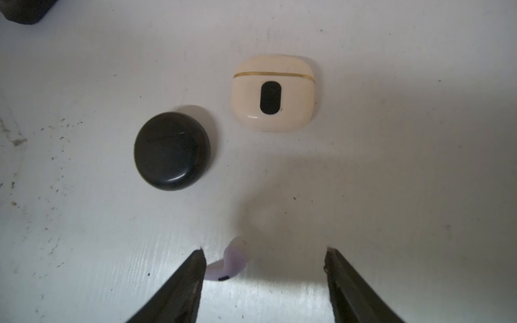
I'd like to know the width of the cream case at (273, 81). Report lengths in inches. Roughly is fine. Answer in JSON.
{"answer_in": 2}
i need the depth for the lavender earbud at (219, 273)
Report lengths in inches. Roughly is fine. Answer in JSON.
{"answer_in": 5}
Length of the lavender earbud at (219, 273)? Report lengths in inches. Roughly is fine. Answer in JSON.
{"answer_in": 1}
